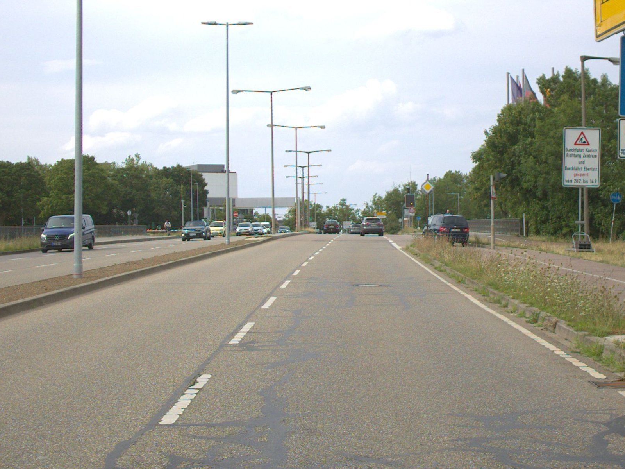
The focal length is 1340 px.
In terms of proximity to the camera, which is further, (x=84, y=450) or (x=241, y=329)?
(x=241, y=329)

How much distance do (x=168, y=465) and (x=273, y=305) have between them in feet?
44.1

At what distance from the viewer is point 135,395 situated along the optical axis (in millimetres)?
10916

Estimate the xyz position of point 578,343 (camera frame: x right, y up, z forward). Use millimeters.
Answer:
(3123, -1272, 15671)

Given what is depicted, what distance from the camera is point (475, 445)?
344 inches

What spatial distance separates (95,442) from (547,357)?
6592mm

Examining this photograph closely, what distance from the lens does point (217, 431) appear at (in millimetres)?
9182

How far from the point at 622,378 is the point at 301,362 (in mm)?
3118

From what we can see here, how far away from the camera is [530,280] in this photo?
22858mm

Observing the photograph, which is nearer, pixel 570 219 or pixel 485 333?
pixel 485 333

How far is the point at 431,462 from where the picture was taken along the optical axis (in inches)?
319

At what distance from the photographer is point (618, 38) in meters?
15.0

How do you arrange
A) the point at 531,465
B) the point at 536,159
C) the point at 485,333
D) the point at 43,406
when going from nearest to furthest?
1. the point at 531,465
2. the point at 43,406
3. the point at 485,333
4. the point at 536,159

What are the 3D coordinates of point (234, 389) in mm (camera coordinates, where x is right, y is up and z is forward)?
(-659, -1299, 11282)

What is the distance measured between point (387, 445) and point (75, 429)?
2210 millimetres

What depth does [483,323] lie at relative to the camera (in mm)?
18262

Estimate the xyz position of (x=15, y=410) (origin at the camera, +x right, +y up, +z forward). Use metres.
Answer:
(-2.23, -1.31, 10.07)

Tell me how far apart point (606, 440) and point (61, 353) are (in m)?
6.92

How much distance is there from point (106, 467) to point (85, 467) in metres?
0.14

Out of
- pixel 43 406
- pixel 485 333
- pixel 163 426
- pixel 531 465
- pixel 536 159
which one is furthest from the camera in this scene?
pixel 536 159

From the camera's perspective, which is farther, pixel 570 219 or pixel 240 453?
pixel 570 219

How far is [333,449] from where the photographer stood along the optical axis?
27.9 feet

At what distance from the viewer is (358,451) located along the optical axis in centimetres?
848
